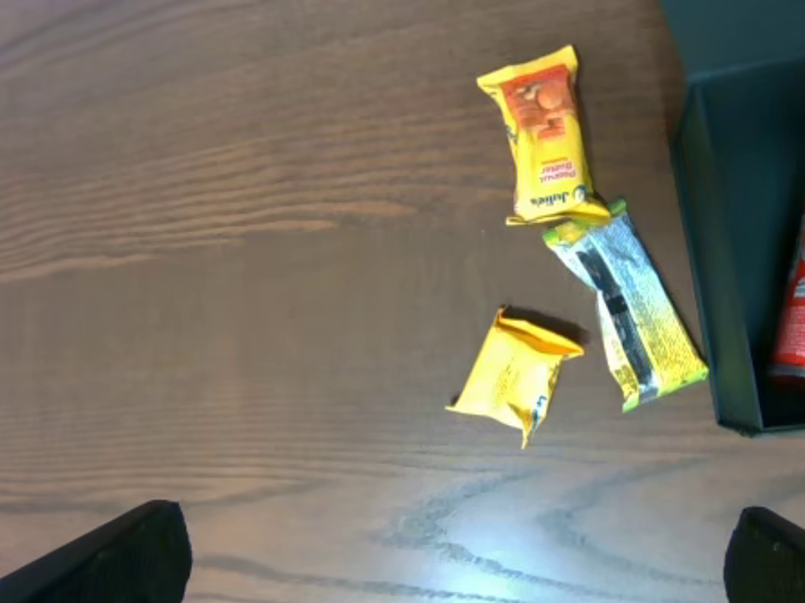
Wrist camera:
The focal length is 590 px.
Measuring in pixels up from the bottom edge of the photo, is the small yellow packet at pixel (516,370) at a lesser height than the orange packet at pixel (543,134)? yes
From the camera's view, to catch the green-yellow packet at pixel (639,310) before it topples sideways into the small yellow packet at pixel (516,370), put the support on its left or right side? left
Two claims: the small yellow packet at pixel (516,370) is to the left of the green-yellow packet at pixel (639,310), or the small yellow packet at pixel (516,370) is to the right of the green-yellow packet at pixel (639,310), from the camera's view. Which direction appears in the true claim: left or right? left
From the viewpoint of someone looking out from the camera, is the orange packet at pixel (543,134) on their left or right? right
